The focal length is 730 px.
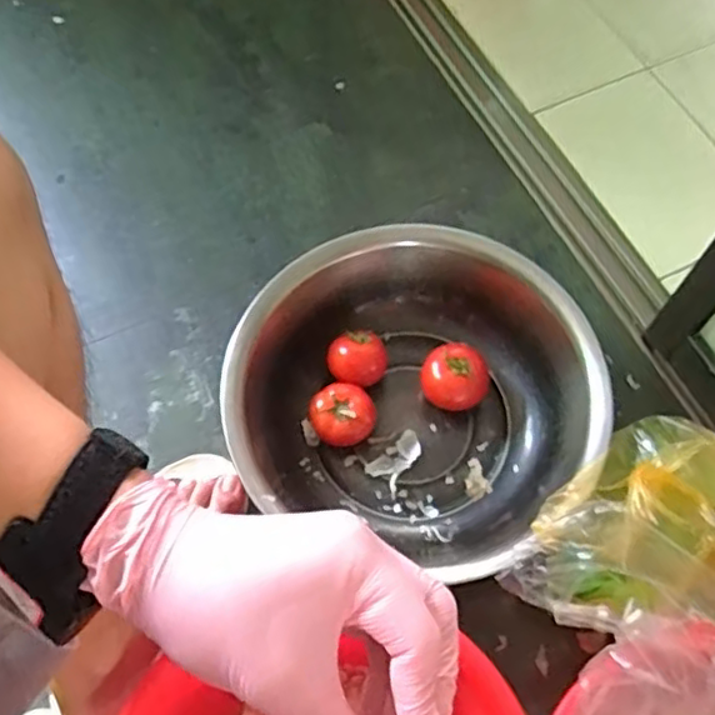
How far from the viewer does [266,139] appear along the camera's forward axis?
98.5 cm

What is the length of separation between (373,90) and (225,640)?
90.7cm

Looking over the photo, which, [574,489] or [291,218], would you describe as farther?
[291,218]

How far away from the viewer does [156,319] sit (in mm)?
868

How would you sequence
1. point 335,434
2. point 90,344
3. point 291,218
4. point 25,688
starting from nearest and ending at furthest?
point 25,688 < point 335,434 < point 90,344 < point 291,218

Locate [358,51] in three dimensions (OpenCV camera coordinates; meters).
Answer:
(0.001, -0.444, 1.062)

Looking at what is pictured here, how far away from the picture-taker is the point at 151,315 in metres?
0.87

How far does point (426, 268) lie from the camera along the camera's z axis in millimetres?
806

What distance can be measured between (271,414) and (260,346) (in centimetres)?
8.8

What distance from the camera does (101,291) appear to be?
883 mm

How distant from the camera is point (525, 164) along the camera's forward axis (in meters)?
1.00

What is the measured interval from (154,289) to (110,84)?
0.34m

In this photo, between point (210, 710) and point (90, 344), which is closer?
point (210, 710)

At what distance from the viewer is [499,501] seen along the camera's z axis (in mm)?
756

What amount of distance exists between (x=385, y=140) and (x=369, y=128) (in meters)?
0.03

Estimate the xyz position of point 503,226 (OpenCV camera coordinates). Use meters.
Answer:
(0.186, -0.167, 0.933)

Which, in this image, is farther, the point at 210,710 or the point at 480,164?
the point at 480,164

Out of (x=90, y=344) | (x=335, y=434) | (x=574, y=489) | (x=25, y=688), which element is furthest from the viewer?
(x=90, y=344)

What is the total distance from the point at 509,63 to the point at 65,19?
676 millimetres

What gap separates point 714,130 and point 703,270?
0.44 m

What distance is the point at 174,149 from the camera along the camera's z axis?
38.95 inches

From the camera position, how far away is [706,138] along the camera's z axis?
1033 millimetres

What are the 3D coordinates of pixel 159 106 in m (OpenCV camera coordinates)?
(-0.274, -0.346, 1.011)
